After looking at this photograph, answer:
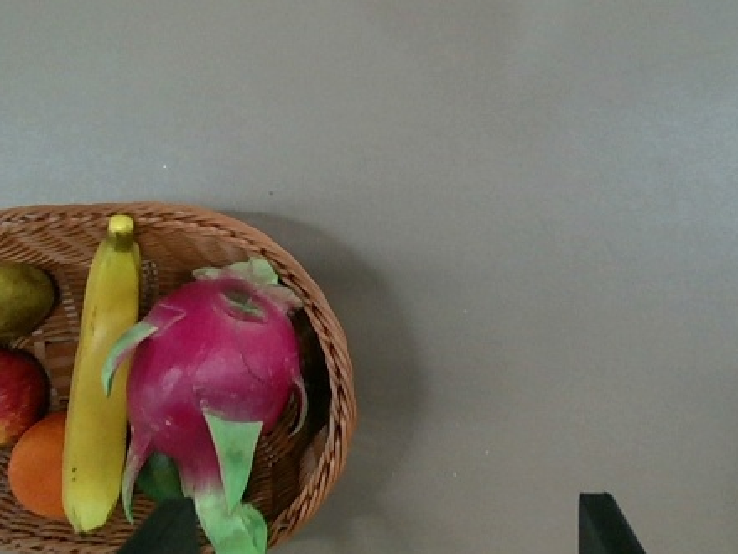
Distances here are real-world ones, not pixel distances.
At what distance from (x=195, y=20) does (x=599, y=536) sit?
463 millimetres

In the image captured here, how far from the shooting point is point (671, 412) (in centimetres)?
43.7

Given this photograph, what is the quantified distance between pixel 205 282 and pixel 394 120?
17.3 cm

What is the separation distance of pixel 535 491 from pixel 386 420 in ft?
0.394

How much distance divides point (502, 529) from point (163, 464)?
0.793 ft

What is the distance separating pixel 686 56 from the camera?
1.355 feet

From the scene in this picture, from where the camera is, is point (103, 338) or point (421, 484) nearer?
point (103, 338)

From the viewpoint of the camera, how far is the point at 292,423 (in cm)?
45.7

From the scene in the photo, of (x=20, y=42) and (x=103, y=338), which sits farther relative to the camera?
(x=20, y=42)

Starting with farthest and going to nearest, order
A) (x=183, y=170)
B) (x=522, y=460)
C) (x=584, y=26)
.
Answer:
(x=183, y=170), (x=522, y=460), (x=584, y=26)

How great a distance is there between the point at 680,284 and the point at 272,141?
0.306 meters

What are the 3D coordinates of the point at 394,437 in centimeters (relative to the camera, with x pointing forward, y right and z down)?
(48.1, 2.0, 11.8)

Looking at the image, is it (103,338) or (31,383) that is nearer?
(103,338)

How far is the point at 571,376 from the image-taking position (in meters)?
0.450

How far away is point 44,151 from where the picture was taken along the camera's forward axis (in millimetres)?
517

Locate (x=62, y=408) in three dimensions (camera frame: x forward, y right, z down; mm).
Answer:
(518, -232, 101)

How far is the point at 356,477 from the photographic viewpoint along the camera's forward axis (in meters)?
0.490

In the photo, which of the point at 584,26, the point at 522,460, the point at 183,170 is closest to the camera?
the point at 584,26

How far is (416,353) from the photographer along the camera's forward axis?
18.55 inches

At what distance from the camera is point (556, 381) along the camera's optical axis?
0.452 m

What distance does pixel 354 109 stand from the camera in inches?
18.27

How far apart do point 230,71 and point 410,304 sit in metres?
0.214

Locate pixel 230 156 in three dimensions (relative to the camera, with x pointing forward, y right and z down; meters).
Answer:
(0.487, -0.100, -0.088)
